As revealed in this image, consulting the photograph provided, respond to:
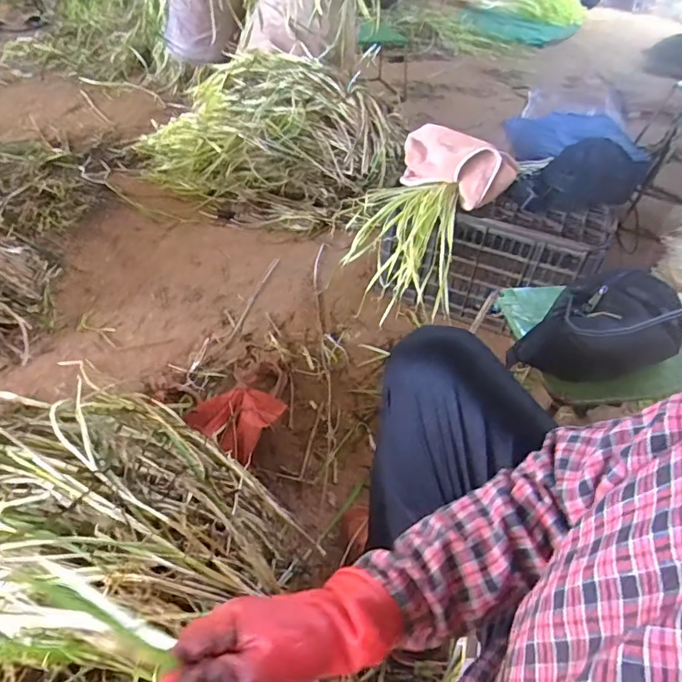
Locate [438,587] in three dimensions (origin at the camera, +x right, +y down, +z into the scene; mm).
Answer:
(68, 172, 352)

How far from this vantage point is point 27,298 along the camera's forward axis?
1121mm

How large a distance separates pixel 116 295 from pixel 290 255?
0.459 meters

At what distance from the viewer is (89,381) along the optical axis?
1.008m

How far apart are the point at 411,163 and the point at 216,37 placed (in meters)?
1.164

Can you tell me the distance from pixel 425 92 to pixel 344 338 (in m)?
1.573

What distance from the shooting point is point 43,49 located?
2.280m

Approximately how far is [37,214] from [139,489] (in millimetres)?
1112

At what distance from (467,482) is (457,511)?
9.3 centimetres

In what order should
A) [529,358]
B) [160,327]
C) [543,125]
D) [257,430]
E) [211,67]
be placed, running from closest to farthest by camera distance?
[529,358]
[257,430]
[160,327]
[543,125]
[211,67]

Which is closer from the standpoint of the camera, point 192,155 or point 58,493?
point 58,493

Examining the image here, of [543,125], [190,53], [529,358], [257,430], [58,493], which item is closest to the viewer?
[58,493]

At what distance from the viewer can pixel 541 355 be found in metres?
0.703

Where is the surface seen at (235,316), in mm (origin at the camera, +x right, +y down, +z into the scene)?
(-244, -57, 1171)

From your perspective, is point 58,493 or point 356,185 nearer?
point 58,493

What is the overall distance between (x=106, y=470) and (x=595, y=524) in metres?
0.501

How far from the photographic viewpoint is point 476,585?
1.169 feet

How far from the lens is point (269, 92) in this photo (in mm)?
1586

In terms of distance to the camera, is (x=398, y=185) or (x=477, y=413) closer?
(x=477, y=413)

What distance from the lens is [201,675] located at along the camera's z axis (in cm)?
31.1

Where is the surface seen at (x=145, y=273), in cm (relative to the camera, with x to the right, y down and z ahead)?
(-48.7, -16.9, 126.3)

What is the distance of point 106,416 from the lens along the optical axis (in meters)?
0.696

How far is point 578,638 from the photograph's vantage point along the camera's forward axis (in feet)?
0.828
